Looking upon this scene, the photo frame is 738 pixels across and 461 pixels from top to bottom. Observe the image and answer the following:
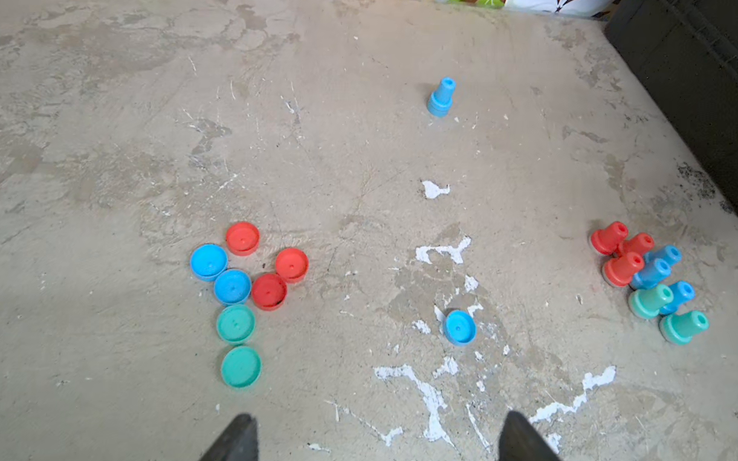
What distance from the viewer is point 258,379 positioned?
29.1 cm

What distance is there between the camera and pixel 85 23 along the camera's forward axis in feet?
1.36

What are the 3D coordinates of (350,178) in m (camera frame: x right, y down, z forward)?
(-0.017, -0.049, 0.394)

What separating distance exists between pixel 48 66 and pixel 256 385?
0.34 metres

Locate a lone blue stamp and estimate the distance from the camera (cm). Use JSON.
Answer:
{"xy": [440, 98], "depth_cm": 45.1}

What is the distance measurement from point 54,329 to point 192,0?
0.37 meters

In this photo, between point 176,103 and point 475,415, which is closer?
point 475,415

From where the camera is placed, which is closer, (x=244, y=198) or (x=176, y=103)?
(x=244, y=198)

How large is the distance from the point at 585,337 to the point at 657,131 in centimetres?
36.5

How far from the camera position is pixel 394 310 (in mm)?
337

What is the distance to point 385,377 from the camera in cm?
31.0

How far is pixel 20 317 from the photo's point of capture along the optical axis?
27.7cm

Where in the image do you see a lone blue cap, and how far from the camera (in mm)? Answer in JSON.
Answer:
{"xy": [460, 327], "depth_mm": 341}

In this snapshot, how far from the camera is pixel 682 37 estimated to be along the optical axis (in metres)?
0.54

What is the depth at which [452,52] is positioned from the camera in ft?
1.77

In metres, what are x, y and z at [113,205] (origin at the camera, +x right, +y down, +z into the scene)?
(-0.201, -0.020, 0.328)

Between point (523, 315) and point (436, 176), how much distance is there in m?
0.15

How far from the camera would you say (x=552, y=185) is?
454 mm

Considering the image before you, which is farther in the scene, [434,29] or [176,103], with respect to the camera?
[434,29]
